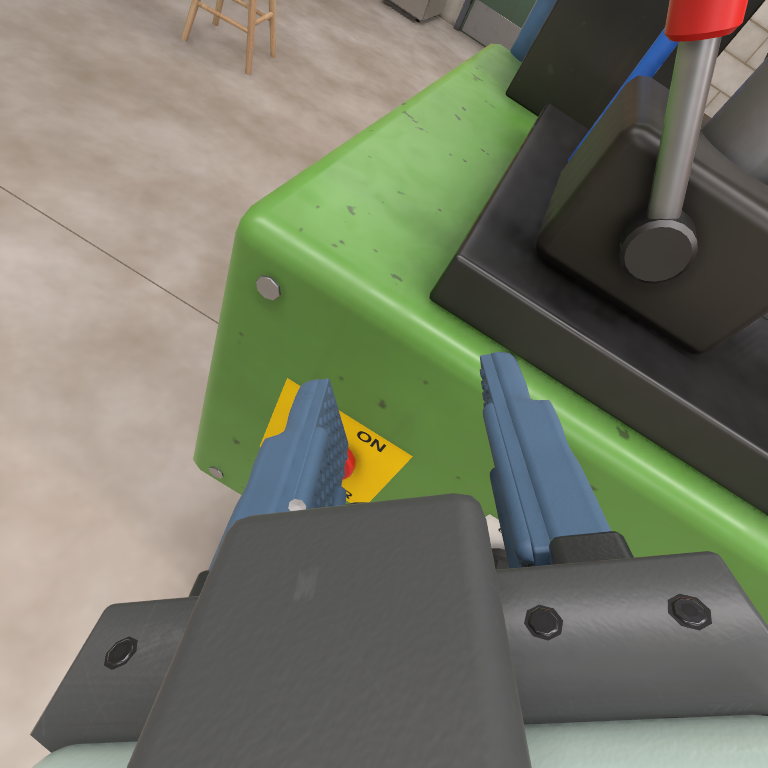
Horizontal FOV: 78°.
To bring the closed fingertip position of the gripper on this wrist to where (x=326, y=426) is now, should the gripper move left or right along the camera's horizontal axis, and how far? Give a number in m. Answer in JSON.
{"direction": "left", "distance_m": 0.026}

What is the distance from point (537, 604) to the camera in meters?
0.064

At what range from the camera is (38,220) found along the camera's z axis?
50.45 inches

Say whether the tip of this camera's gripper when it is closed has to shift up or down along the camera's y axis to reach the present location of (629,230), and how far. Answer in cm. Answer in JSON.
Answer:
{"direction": "up", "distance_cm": 7.0}

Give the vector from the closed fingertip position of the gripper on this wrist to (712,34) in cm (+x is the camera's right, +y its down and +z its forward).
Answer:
(9.3, -11.4, -1.1)

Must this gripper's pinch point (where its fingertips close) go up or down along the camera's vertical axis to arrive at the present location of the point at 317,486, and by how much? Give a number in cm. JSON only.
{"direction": "down", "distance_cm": 2.0}

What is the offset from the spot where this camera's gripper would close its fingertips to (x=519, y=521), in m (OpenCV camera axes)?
(0.017, 0.020, -0.068)

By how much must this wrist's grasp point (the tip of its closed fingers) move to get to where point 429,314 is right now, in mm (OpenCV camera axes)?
(13, -40, 72)

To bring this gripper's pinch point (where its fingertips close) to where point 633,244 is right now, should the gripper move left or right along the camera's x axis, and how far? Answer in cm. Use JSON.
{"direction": "right", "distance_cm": 9.4}

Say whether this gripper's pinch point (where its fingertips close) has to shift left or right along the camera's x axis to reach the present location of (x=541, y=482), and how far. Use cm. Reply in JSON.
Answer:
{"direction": "right", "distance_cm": 2.3}

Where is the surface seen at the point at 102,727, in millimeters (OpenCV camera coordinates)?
(-36, 44, 62)

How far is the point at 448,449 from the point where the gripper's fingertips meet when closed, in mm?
118

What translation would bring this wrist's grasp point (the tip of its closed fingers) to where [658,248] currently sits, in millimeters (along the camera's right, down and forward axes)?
(102, -61, 34)

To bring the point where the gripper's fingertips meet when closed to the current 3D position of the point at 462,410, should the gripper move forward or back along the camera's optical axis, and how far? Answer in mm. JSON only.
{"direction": "forward", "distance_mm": 86}

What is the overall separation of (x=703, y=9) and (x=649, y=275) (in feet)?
0.294

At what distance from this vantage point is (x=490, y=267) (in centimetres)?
21.6

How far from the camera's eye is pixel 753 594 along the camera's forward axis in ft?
0.820

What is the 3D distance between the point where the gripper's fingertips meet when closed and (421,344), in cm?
7.6
